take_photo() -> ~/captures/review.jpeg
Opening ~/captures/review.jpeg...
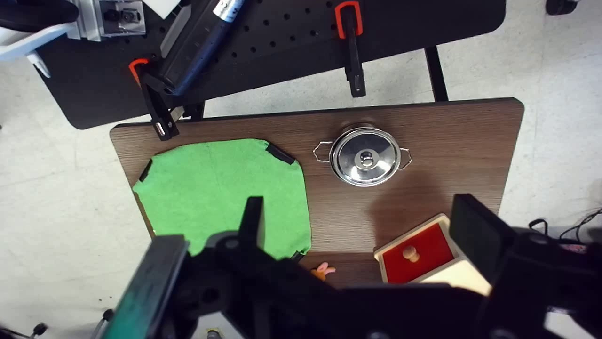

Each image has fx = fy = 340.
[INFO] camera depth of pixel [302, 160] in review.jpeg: 564 mm
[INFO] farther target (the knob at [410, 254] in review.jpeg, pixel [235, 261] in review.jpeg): The knob at [410, 254] in review.jpeg
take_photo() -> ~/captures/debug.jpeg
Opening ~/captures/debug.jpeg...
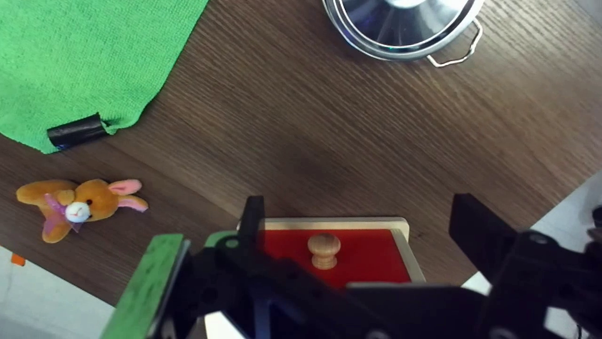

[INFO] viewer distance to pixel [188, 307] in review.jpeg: 108 mm
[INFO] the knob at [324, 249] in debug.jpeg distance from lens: 242 mm
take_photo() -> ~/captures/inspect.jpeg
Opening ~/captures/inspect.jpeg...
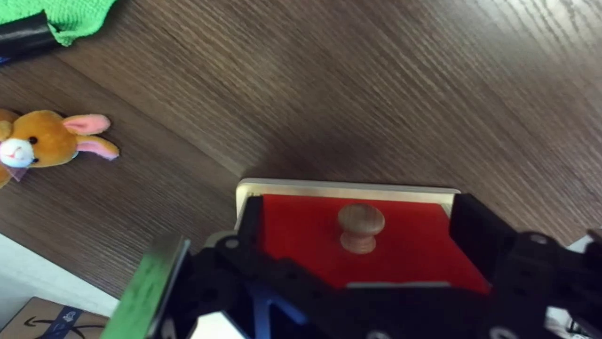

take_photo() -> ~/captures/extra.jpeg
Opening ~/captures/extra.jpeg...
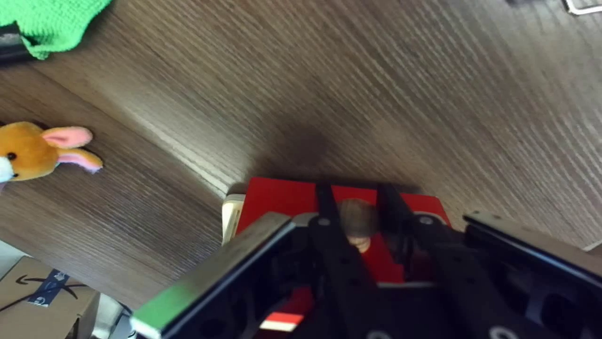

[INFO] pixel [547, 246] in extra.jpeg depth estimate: 110 mm
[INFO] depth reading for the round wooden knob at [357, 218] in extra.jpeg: 165 mm
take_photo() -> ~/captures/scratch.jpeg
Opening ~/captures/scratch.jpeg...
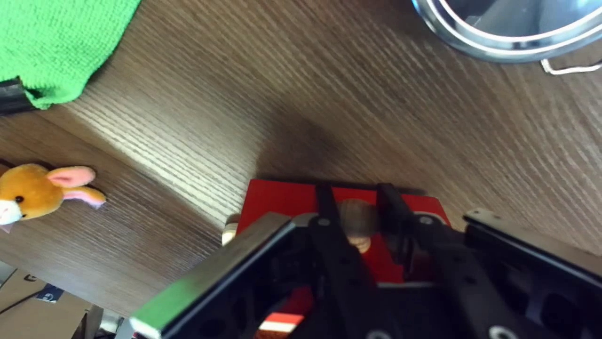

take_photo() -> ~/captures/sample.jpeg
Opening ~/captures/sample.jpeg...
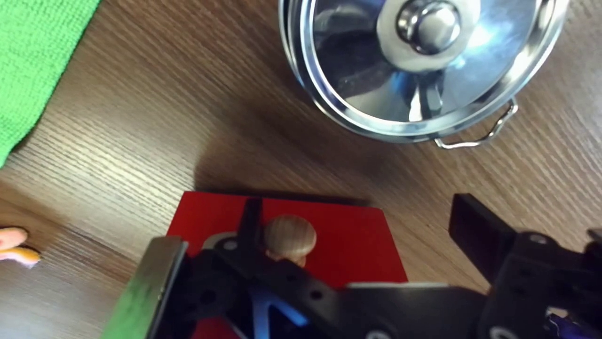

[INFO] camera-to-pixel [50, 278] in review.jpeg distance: 1843 mm
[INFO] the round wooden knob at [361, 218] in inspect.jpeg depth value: 171 mm
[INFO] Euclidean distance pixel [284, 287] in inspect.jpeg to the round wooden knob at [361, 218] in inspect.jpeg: 92 mm
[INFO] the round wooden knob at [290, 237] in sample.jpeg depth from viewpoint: 168 mm
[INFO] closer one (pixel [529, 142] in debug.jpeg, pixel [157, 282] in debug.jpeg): Pixel [157, 282] in debug.jpeg
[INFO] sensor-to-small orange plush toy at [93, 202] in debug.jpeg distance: 282 mm
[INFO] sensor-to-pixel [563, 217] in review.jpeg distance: 1393 mm
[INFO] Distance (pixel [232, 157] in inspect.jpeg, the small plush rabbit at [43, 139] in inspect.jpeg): 110 mm
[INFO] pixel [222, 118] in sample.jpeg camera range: 184 mm
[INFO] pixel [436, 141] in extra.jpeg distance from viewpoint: 207 mm
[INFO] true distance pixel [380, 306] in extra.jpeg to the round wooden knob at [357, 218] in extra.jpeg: 89 mm
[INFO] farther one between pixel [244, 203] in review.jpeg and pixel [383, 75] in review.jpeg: Pixel [383, 75] in review.jpeg
